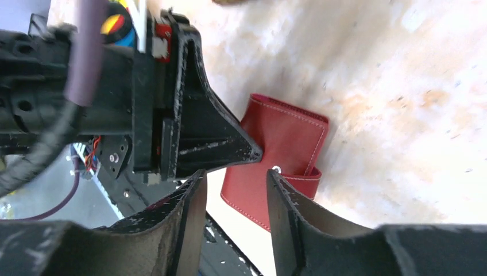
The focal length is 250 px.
Q: Figure out the distance from the fingertips to the red leather card holder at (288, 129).
A: 0.069m
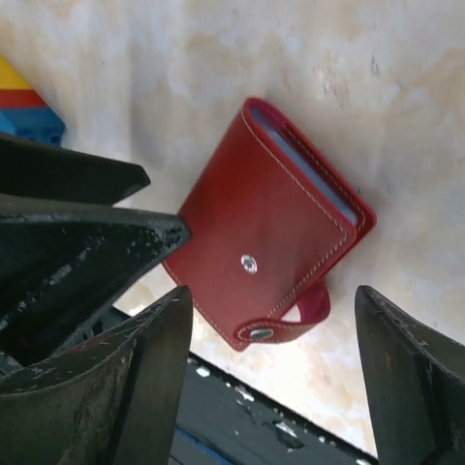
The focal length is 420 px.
Q: Figure out the distance from the fingertips to the red leather card holder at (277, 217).
A: 0.033m
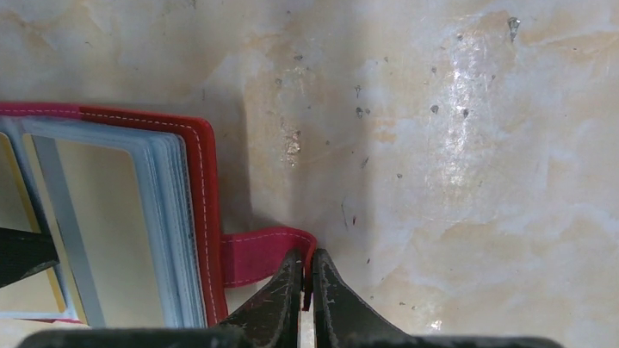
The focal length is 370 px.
Q: Figure out the distance from the fingertips to the red card holder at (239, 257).
A: 0.028m
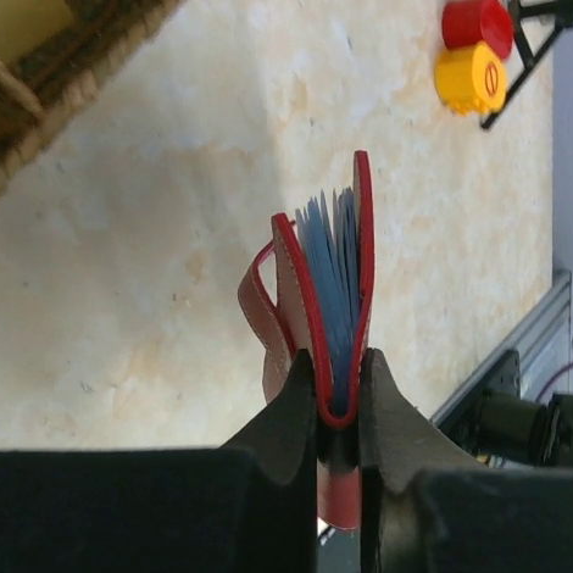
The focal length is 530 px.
Q: Figure out the distance from the fingertips to the yellow toy.
A: 0.310m
